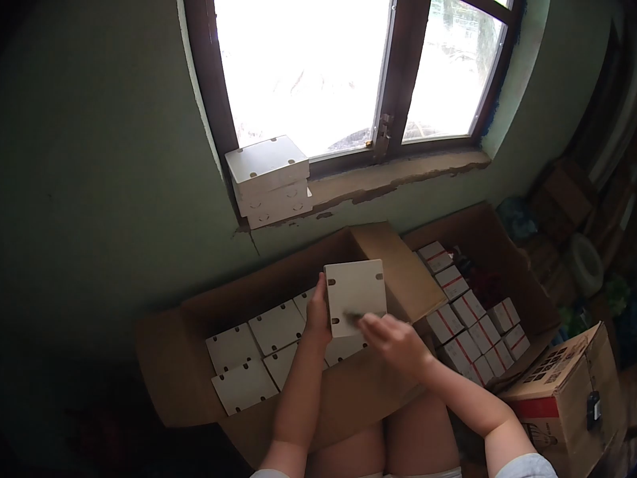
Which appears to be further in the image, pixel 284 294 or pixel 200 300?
pixel 284 294

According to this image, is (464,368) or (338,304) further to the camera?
(464,368)

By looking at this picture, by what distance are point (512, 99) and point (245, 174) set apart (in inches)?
31.37

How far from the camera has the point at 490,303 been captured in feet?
2.86

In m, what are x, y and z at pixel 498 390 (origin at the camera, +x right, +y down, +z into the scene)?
(0.522, 0.446, 0.471)

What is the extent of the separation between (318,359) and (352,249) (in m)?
0.30

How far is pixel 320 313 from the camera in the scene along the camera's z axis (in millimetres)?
421

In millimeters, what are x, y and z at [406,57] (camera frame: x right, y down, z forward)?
(176, -380, 383)

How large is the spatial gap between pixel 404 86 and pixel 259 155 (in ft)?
1.17

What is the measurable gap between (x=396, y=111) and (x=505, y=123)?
423 millimetres

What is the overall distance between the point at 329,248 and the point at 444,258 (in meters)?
0.56

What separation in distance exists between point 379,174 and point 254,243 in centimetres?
34.1

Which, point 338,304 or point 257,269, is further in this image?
point 257,269

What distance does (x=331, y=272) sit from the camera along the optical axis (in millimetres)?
436

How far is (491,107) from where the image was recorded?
1.816ft

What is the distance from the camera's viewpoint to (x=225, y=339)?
571mm

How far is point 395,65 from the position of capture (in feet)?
1.30

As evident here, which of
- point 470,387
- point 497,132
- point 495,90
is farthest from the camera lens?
point 497,132

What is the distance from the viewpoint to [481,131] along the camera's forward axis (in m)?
0.63

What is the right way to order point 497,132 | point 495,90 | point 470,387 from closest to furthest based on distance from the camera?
1. point 470,387
2. point 495,90
3. point 497,132

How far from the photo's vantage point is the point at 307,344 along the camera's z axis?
16.19 inches

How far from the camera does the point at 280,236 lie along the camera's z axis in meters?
0.54

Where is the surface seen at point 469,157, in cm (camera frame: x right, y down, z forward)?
(47.6, -26.1, 64.3)
